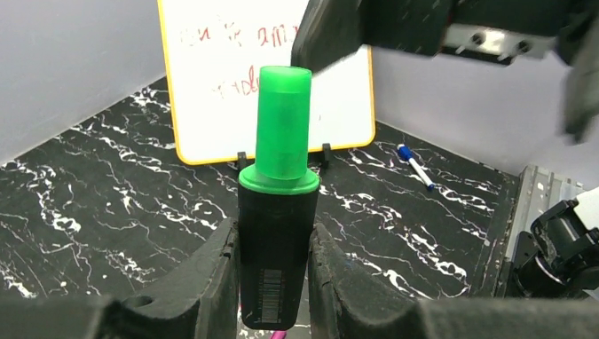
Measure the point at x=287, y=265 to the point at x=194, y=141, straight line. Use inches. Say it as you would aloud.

twenty inches

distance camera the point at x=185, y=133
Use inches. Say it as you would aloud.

twenty-four inches

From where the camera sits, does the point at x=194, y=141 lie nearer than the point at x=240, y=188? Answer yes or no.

no

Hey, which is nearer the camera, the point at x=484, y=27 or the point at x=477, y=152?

the point at x=484, y=27

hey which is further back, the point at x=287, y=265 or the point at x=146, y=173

the point at x=146, y=173

